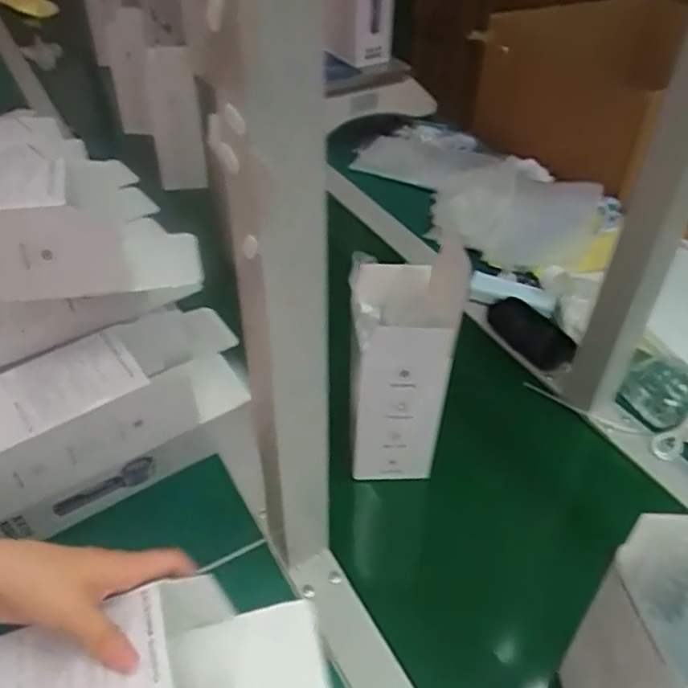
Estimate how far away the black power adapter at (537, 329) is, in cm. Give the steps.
Endpoints: (494, 302), (568, 363)
True size: about 11.2 cm
Size in pixels = sqrt((568 - 494)^2 + (363 - 302)^2) = 96 px
Focal length: about 630 px
Depth = focal length * true size / size in pixels = 630 * 11.2 / 96 = 73.5 cm
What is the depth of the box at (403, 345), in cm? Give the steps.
Endpoints: (407, 263), (407, 479)
True size: about 19.4 cm
Size in pixels = 479 - 263 = 216 px
Depth = focal length * true size / size in pixels = 630 * 19.4 / 216 = 56.6 cm
